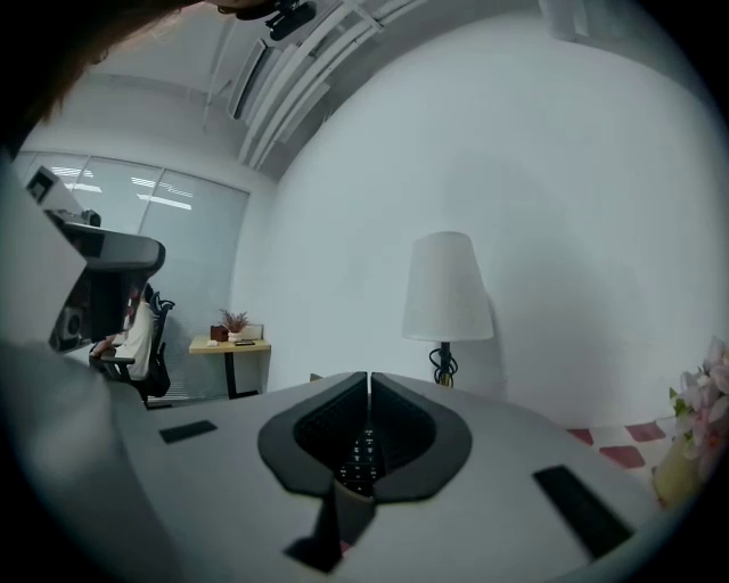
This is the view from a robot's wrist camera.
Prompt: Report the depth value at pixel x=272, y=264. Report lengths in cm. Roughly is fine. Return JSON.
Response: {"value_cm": 138}

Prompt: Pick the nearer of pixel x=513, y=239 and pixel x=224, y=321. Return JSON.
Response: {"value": "pixel x=513, y=239"}

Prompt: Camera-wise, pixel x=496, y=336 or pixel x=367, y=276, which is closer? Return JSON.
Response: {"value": "pixel x=496, y=336"}

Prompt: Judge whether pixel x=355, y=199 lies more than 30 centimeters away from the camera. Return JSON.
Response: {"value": true}

